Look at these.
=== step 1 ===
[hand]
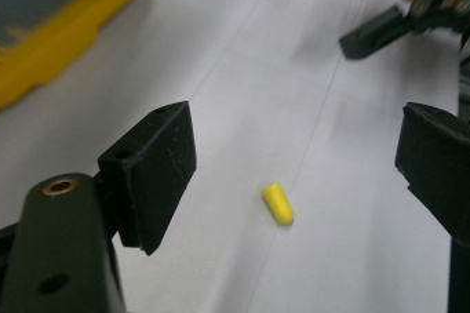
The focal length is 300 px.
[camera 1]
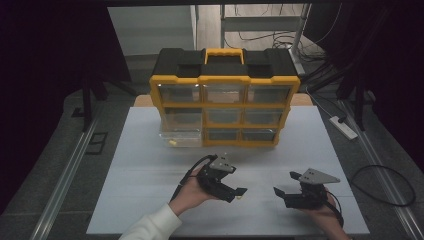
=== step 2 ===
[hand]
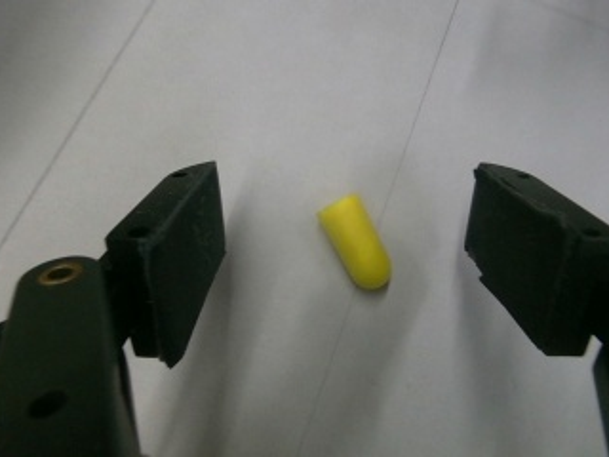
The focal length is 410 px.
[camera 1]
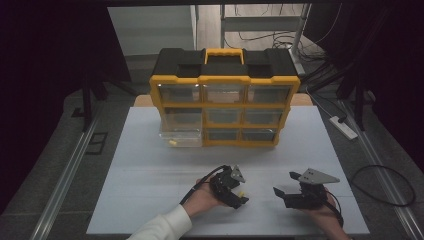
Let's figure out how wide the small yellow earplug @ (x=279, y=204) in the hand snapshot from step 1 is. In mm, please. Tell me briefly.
Something like 13mm.
